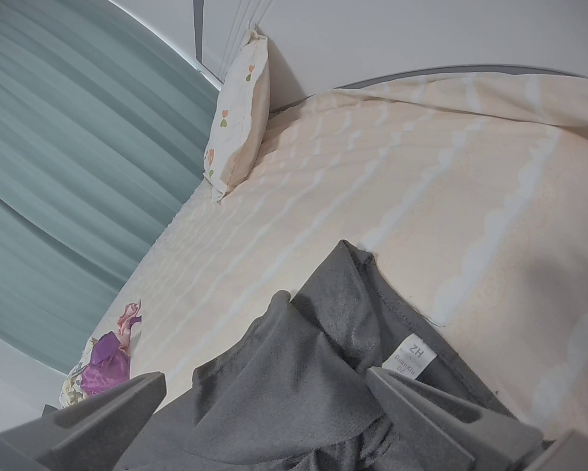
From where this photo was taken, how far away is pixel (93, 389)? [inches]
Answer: 10.4
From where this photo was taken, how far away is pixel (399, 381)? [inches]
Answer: 2.8
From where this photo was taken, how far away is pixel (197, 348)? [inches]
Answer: 9.3
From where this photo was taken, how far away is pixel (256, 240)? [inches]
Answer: 12.1
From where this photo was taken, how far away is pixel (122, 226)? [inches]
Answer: 50.0
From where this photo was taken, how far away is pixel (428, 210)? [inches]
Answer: 6.5
